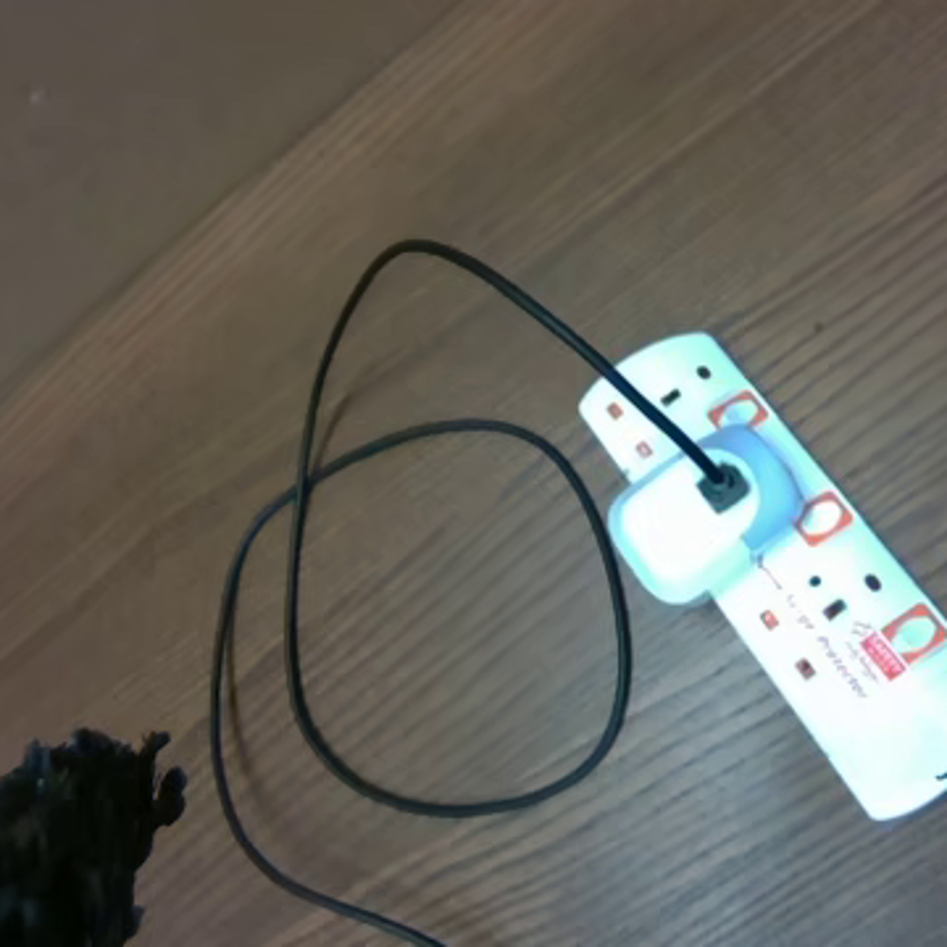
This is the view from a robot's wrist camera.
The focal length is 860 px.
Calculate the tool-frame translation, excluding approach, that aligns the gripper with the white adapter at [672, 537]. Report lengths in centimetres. 3.7 centimetres to the right / 8.3 centimetres down
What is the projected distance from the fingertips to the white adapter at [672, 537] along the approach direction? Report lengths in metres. 0.205 metres
